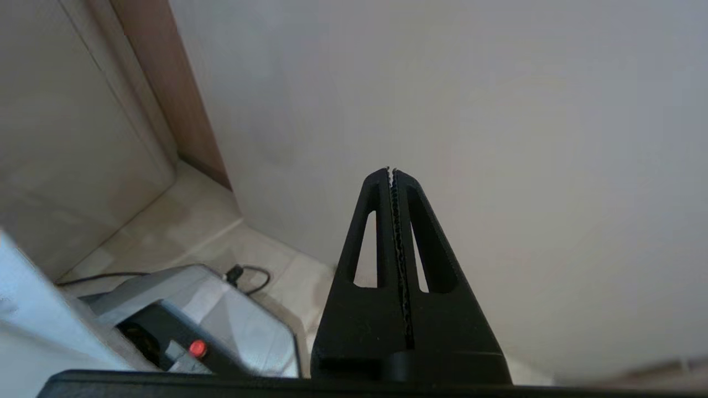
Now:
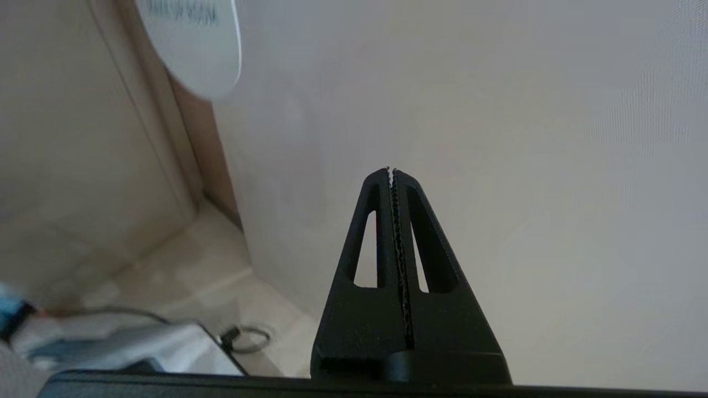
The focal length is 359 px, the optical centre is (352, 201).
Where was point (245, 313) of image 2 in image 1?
[242, 260]
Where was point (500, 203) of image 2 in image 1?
[472, 83]
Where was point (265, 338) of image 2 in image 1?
[266, 277]
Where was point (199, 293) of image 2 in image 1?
[193, 249]
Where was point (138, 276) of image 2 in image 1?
[128, 241]
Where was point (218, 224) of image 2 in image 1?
[199, 183]
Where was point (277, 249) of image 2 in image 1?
[265, 189]
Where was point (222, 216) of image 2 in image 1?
[202, 175]
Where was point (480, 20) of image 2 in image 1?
out of view
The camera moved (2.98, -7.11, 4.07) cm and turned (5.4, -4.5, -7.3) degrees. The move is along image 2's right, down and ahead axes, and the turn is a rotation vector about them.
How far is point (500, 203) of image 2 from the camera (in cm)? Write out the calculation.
Match in image 1: (472, 83)
Lens distortion: small
With the camera's turn undone = (472, 83) rotated by (-5.4, 4.5, 7.3) degrees = (513, 134)
Shift in y = 134 - 203 = -69 px
Pixels from centre = 134 - 201 = -67 px
Depth = (focal length * move down - pixels from centre * move ahead) / shift = (359 * (-7.11) - (-67) * 4.07) / (-69) = (-2552.49 - (-272.69)) / (-69) = -2279.8 / (-69) = 33.0 cm
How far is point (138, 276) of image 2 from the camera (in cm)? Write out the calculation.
Match in image 1: (128, 241)
Lens distortion: small
With the camera's turn undone = (128, 241) rotated by (-5.4, 4.5, 7.3) degrees = (158, 247)
Shift in y = 247 - 276 = -29 px
Pixels from centre = 247 - 201 = 46 px
Depth = (focal length * move down - pixels from centre * move ahead) / shift = (359 * (-7.11) - 46 * 4.07) / (-29) = (-2552.49 - 187.22) / (-29) = -2739.71 / (-29) = 94.5 cm
